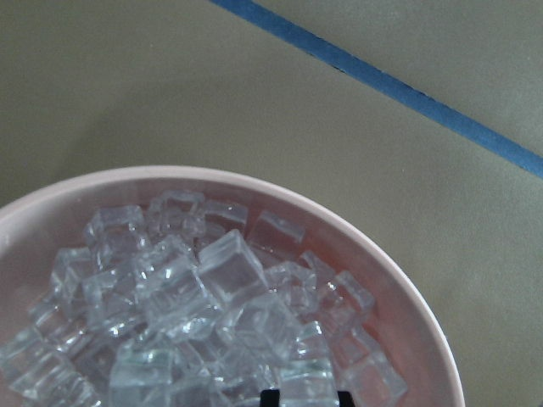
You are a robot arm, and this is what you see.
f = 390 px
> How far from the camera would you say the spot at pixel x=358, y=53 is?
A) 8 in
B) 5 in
A)
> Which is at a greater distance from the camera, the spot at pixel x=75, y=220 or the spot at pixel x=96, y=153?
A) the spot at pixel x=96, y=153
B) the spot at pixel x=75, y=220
A)
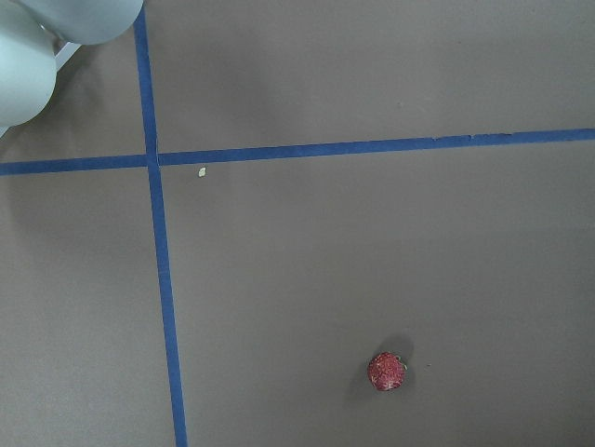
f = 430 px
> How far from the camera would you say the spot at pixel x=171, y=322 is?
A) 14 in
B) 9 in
A)
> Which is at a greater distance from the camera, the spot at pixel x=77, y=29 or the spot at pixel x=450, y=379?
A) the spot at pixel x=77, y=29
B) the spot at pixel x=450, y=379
B)
